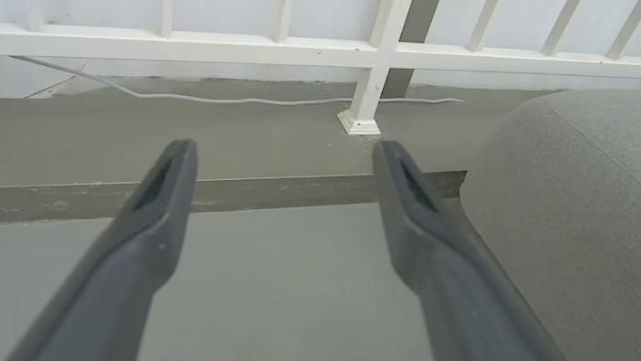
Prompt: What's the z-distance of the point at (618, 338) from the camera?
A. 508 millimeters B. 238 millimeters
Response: A.

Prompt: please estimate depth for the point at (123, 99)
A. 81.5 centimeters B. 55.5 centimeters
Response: A.

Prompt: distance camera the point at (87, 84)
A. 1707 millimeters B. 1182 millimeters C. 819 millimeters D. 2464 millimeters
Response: C.

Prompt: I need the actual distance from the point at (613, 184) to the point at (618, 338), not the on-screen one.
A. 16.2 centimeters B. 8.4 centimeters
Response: A.

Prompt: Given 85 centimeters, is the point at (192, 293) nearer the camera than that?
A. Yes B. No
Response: A.

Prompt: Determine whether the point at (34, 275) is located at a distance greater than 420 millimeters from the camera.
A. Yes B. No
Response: A.

